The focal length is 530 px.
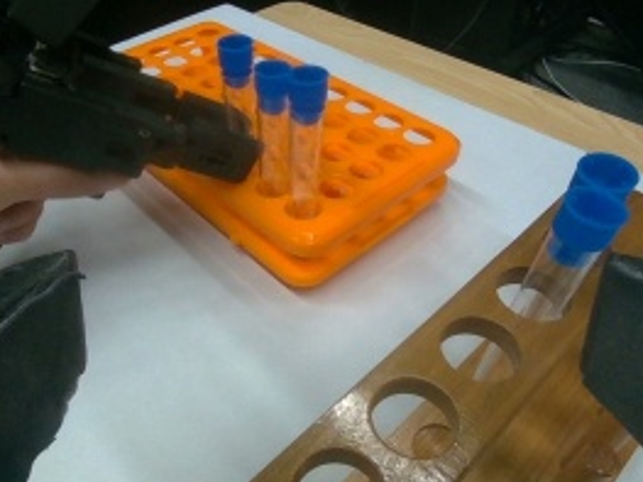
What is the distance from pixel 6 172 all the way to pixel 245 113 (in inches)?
4.26

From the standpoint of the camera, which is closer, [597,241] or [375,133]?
[597,241]

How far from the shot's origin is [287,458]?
132 millimetres

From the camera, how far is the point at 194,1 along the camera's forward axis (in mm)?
1300

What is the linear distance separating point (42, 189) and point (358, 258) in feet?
0.545

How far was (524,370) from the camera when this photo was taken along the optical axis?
0.503 feet

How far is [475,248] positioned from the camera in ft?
1.016

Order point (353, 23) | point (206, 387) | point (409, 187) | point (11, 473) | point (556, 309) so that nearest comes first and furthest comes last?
point (11, 473) → point (556, 309) → point (206, 387) → point (409, 187) → point (353, 23)

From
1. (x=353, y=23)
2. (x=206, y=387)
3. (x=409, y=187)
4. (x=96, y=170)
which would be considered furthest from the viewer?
(x=353, y=23)

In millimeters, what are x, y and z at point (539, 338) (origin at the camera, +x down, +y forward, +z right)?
(29, 161, 63)

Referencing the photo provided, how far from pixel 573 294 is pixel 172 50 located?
0.327 metres

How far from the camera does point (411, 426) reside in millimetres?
215

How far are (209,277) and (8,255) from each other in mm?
122

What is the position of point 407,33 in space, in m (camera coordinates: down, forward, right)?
(-0.618, 1.604, 0.250)

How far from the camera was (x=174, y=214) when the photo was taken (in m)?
0.326

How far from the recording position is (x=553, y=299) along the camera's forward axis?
17.0 cm

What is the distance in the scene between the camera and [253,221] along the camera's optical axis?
0.266 meters

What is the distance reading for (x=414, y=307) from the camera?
0.914 feet

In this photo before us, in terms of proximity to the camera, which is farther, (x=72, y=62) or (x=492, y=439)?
(x=72, y=62)

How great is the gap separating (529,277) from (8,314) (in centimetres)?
15.2

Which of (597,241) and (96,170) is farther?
(96,170)

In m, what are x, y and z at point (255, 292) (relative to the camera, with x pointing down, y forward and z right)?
(0.027, 0.283, -0.036)

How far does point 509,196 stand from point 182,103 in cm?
20.9
